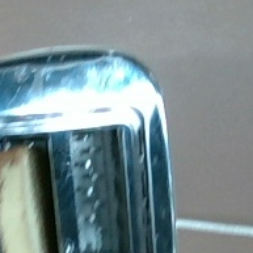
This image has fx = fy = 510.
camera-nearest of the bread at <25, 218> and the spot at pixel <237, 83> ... the bread at <25, 218>
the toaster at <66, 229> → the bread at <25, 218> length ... 3 cm
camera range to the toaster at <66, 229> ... 36 cm
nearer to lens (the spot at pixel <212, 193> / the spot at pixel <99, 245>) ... the spot at pixel <99, 245>
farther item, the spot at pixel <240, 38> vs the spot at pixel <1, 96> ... the spot at pixel <240, 38>
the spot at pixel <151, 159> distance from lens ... 37 cm
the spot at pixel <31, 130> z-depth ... 35 cm
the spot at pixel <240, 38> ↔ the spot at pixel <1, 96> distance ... 30 cm
